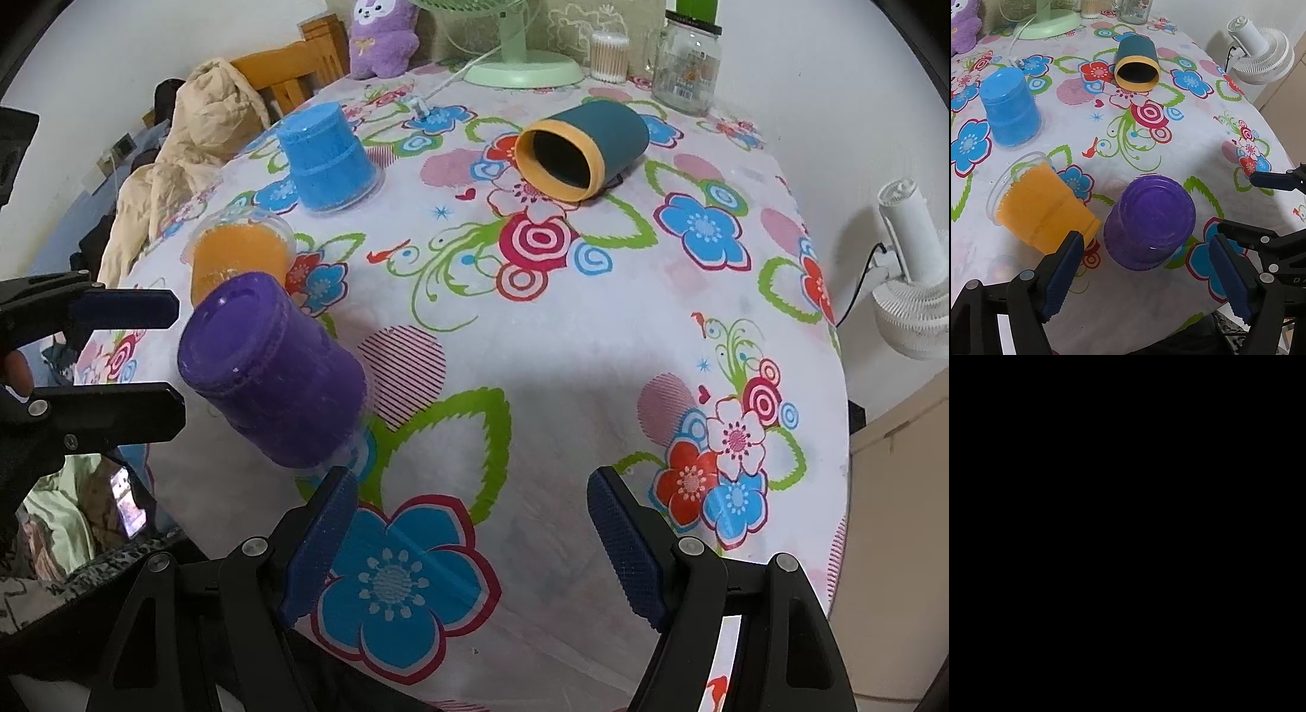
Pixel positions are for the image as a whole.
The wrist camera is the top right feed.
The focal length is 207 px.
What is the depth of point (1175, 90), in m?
0.315
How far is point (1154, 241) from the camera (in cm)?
12.2
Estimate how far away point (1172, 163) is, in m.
0.248
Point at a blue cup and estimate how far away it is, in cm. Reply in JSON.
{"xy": [1010, 110], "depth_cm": 16.7}
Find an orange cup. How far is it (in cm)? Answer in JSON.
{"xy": [1038, 207], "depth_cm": 13.2}
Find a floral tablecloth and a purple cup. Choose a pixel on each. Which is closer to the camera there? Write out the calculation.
Floral tablecloth: at (1193, 143), depth ≈ 27.0 cm
Purple cup: at (1151, 220), depth ≈ 12.9 cm
Comparison: 12.9 < 27.0
Closer to the camera: purple cup
